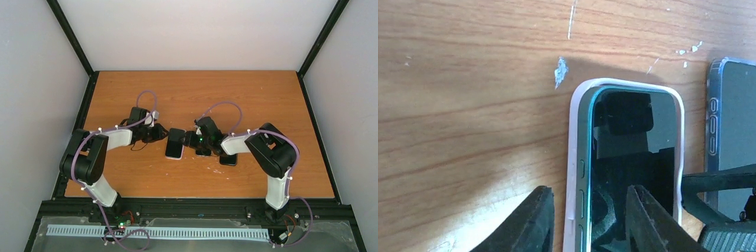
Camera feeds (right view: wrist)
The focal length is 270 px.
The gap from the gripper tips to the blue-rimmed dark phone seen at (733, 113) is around 159 millimetres.
